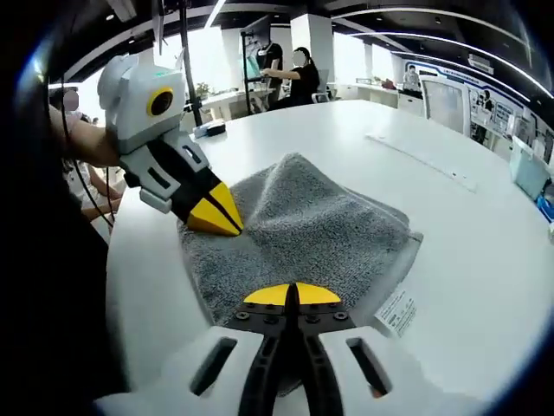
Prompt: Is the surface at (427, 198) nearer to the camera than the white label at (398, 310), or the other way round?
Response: the white label at (398, 310)

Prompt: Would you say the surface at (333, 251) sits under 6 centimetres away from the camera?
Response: no

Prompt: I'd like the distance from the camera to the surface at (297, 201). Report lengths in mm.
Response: 175 millimetres

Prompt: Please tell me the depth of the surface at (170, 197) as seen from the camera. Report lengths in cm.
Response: 13.2 centimetres

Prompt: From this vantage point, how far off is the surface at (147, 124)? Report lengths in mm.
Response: 108 millimetres

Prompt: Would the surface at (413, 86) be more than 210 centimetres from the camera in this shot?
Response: yes

